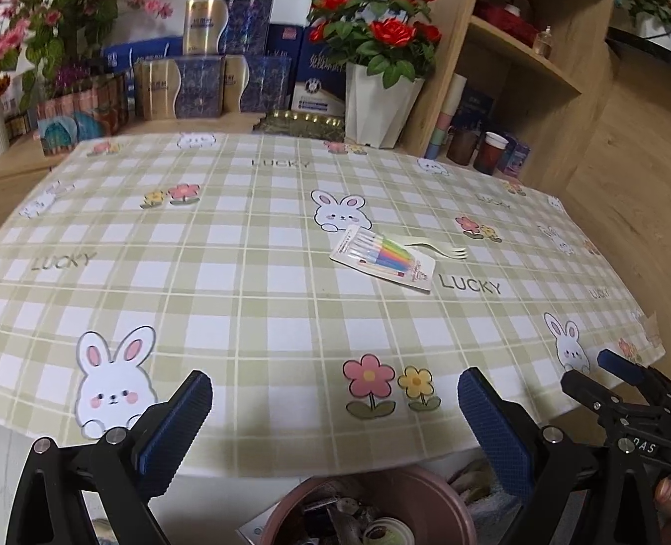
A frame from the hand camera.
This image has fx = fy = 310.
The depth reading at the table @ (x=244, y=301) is 9.9 in.
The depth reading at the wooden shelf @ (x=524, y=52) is 18.3 in.
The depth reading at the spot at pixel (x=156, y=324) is 8.4 in.
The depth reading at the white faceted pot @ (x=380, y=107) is 22.7 in.
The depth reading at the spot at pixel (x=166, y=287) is 9.6 in.
